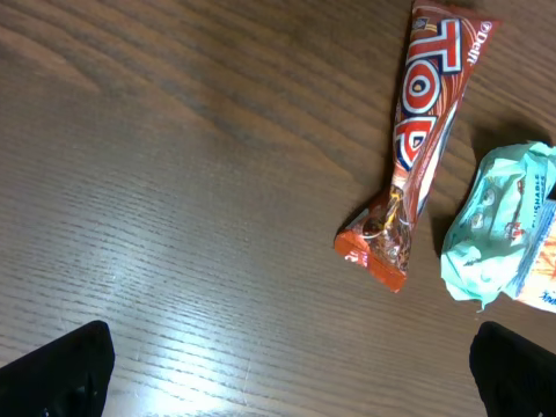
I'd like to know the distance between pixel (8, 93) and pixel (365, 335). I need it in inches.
10.8 inches.

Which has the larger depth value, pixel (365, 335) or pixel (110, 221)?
Pixel (365, 335).

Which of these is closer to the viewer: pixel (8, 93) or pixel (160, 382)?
Pixel (8, 93).

